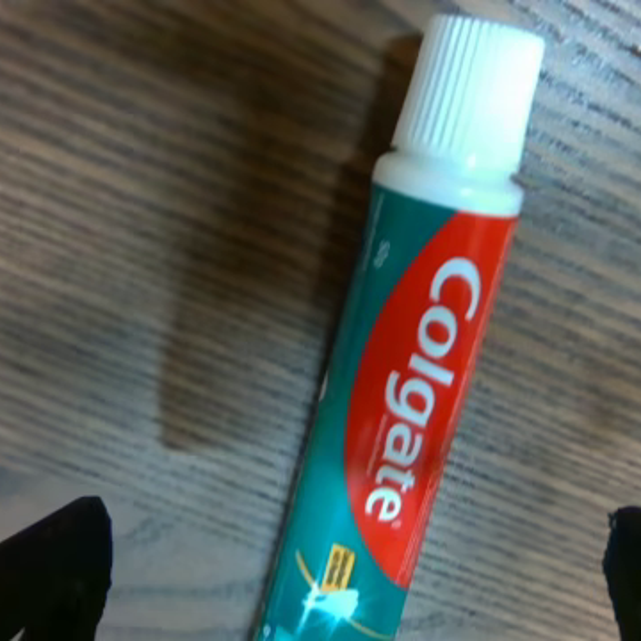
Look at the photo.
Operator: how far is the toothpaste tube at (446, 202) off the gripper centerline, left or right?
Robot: right: 1.2 cm
